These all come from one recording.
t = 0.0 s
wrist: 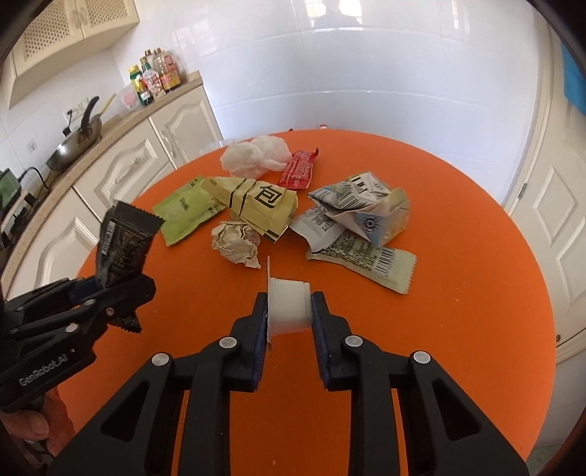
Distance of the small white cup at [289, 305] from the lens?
Looks like 11.0cm.
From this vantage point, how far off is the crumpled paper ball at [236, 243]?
It's about 16.2cm away.
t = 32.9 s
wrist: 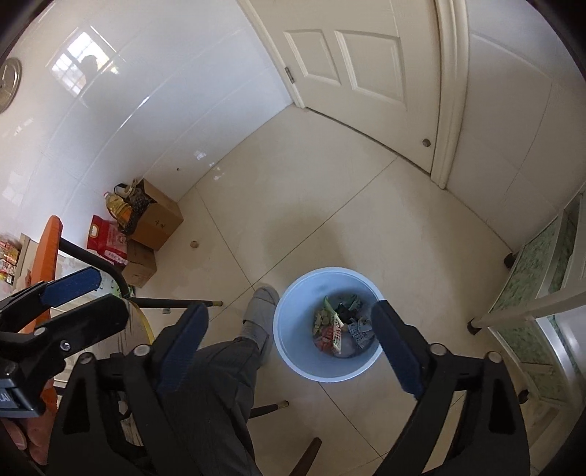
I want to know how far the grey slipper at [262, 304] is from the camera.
I'd estimate 72.3cm.
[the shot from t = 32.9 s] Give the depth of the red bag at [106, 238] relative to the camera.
It's about 91.3cm away.
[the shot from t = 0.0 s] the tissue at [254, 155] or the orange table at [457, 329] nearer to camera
The orange table is nearer.
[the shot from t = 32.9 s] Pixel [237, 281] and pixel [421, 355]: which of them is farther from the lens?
Pixel [237, 281] is more distant.
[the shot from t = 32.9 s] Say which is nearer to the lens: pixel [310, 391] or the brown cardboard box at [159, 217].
The nearer one is pixel [310, 391].
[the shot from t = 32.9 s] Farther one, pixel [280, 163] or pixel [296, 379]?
Farther: pixel [280, 163]
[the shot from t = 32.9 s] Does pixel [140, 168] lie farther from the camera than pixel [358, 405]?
Yes
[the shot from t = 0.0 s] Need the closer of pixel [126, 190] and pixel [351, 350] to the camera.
Pixel [351, 350], by the look of it.
